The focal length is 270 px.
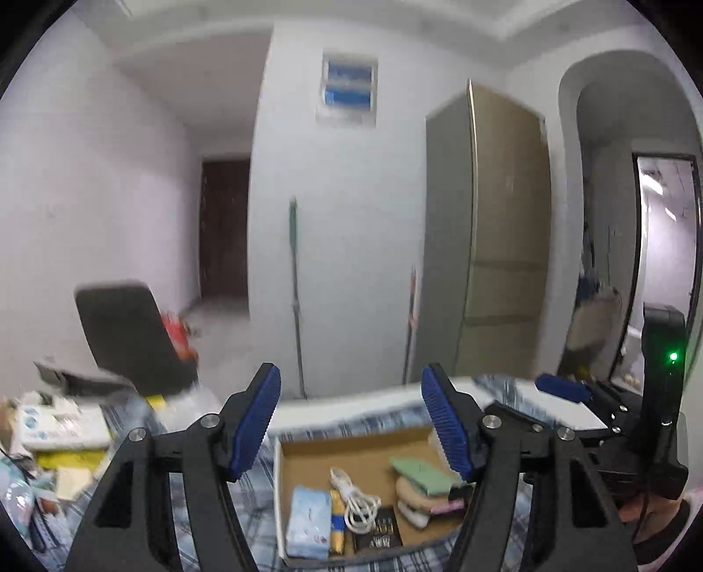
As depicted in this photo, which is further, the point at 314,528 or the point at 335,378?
the point at 335,378

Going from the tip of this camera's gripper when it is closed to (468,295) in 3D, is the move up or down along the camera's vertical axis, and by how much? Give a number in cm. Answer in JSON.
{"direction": "up", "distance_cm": 4.4}

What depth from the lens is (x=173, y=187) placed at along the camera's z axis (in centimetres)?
252.2

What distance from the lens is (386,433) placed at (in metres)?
0.358

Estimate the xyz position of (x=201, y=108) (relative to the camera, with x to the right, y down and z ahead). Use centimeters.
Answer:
(-169.9, -212.7, 214.3)

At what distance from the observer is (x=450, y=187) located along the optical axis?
114.1 centimetres

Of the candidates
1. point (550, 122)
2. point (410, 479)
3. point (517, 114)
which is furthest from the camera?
point (550, 122)

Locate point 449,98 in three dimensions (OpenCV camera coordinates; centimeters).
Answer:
(62.6, -126.0, 129.1)

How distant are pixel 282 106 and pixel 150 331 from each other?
1.245 meters

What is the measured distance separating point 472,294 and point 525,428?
3.298 ft

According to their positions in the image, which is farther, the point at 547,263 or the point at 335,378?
the point at 335,378

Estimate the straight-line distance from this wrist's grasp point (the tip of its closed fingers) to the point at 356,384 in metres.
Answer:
1.547

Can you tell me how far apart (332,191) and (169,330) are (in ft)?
5.721

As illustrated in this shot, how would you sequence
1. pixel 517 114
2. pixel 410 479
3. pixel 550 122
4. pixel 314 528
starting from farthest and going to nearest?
pixel 550 122
pixel 517 114
pixel 410 479
pixel 314 528

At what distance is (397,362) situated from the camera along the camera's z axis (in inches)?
63.61

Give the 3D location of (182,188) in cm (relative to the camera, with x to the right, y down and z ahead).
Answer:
(-219.1, -141.1, 280.4)

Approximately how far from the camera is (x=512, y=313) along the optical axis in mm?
1117

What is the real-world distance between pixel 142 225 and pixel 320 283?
2.013 metres

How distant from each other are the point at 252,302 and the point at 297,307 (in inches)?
9.57

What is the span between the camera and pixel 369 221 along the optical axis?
4.570 ft

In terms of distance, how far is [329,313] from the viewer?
4.786ft

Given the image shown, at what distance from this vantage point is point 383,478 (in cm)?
30.8

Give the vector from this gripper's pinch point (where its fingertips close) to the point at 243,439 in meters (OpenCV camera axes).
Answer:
(-0.034, 0.011, -0.057)

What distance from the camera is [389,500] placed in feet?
0.887

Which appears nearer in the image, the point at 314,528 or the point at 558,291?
the point at 314,528

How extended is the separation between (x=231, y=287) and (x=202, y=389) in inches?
148.50

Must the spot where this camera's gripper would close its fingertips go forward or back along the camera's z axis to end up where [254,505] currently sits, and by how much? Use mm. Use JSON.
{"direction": "forward", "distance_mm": 105}
